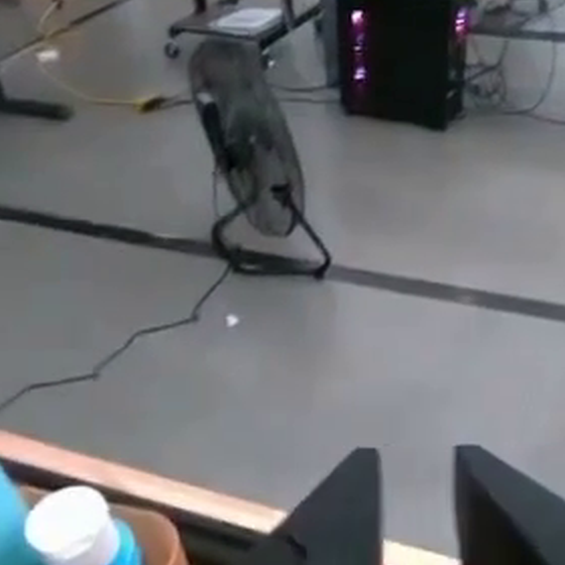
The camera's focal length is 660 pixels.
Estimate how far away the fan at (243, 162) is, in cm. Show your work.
True size ~ 62.2 cm
Edge pixels: (204, 40), (279, 273)
Size in the image = sqrt((279 - 204)**2 + (273 - 40)**2) = 245 px
Distance from the camera = focal length * true size / size in the image = 660 * 62.2 / 245 = 167.6 cm
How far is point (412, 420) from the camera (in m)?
1.47
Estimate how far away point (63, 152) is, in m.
2.43
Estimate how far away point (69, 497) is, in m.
0.23
